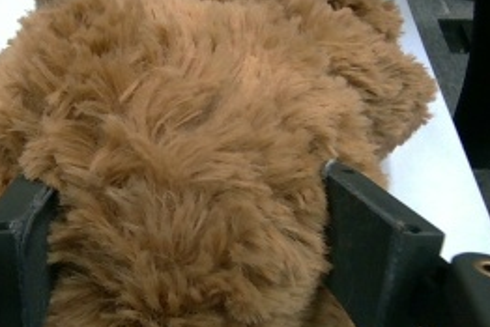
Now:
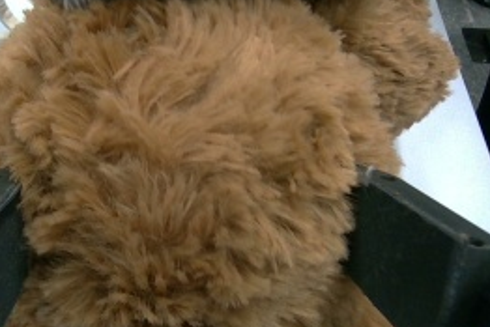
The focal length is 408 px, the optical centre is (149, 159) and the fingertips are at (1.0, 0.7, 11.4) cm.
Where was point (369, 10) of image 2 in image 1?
[338, 31]
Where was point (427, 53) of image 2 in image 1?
[400, 73]
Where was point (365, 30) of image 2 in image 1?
[333, 52]
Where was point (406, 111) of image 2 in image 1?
[384, 131]
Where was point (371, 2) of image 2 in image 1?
[339, 24]
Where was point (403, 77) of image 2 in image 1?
[375, 96]
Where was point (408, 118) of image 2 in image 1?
[388, 140]
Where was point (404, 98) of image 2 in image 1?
[381, 118]
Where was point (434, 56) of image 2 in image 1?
[409, 77]
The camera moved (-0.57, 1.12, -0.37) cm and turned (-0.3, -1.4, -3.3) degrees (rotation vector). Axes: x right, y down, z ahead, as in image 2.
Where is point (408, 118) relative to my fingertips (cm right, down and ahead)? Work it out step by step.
In image 1: (388, 140)
Lens distortion: small
With the camera's turn undone = (388, 140) rotated by (0.3, 1.4, 3.3) degrees = (402, 152)
Shift in y = 152 - 118 = 34 px
Pixels from centre = 152 - 159 = -7 px
Depth = (focal length * move down - pixels from centre * move ahead) / shift = (408 * 1.12 - (-7) * (-0.37)) / 34 = (456.96 - 2.59) / 34 = 454.37 / 34 = 13.4 cm
Right of the camera = (x - centre x) * depth / focal length = (408 - 149) * 13.4 / 408 = 8.5 cm
Down from the camera = (y - centre y) * depth / focal length = (118 - 159) * 13.4 / 408 = -1.3 cm
From the fingertips = (right, down, depth) - fingertips = (8.5, -1.3, 13.4) - (1.0, 0.7, 11.4) = (7.5, -2.0, 2.0) cm
Between the fingers? no
